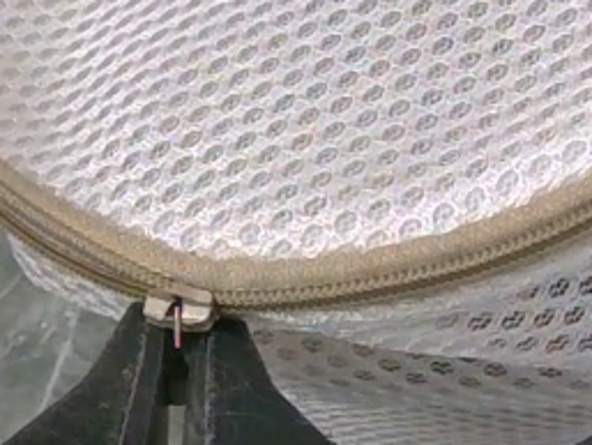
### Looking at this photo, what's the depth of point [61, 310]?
11.4 inches

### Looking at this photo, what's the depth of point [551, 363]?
6.2 inches

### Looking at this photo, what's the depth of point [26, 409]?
11.0 inches

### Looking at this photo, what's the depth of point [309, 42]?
5.9 inches

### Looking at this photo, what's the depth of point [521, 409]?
6.7 inches

